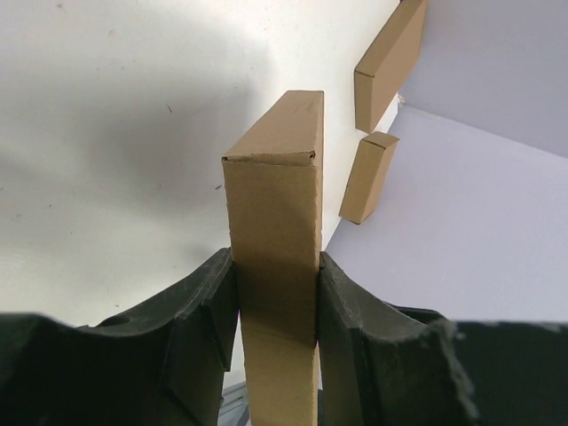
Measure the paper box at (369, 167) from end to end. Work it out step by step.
True size ≈ 19.5 cm
Endpoints: (353, 221), (381, 133)
Apparent size = √((381 - 353)² + (221 - 133)²) = 92 px
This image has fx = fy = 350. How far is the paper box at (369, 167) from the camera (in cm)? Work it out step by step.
Depth = focal length × true size / apparent size = 350 × 19.5 / 92 = 74.2 cm
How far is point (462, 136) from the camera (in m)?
0.836
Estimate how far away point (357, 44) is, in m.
0.487
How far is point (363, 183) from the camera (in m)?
0.722
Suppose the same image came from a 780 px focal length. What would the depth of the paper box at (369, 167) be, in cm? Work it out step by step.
Depth = focal length × true size / apparent size = 780 × 19.5 / 92 = 165.3 cm
